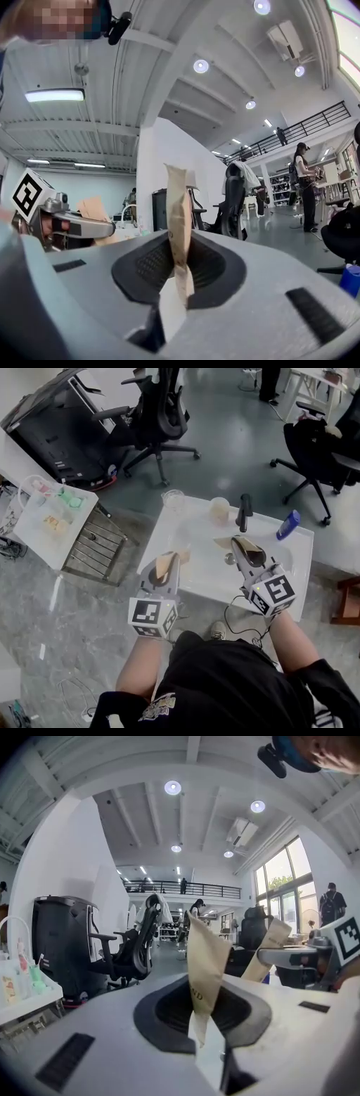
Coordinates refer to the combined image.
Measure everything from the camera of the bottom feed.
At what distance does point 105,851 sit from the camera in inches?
104.63

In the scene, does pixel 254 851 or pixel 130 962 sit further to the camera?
pixel 254 851

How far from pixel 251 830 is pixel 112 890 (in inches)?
233.20

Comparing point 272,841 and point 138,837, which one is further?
point 138,837

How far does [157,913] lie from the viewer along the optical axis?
116.0 centimetres

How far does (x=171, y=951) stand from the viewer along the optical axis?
3.677 m

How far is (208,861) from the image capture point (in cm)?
618.8

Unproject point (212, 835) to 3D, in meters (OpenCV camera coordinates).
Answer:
(1.579, -4.328, 4.831)

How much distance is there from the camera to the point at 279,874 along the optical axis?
3.361 meters

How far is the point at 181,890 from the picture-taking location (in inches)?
248.98

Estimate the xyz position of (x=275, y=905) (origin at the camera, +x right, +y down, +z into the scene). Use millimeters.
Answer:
(4200, -472, 3688)

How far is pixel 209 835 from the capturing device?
488.1cm

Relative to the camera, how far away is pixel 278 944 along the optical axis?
0.146 metres

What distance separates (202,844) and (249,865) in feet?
9.647

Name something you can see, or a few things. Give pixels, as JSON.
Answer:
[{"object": "tan paper sleeve", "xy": [207, 963]}]

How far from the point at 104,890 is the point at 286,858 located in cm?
610.9

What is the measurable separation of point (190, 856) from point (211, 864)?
138.6 centimetres

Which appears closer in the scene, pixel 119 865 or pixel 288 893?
pixel 288 893
